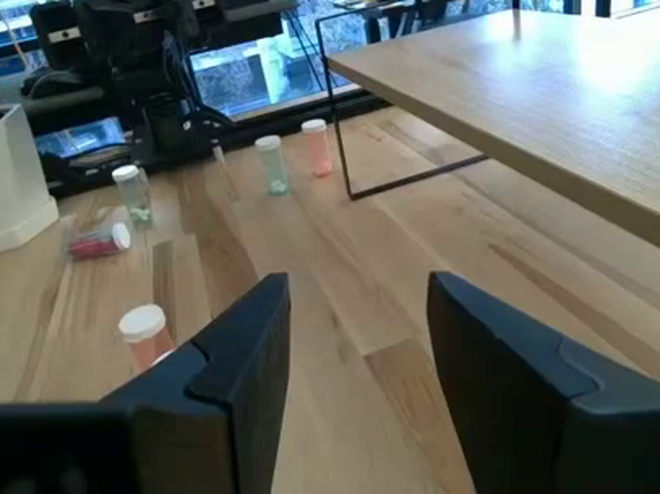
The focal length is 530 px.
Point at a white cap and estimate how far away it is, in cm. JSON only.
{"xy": [141, 323], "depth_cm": 30.4}
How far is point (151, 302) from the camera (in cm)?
43.7
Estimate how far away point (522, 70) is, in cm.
32.3
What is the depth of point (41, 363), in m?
0.39
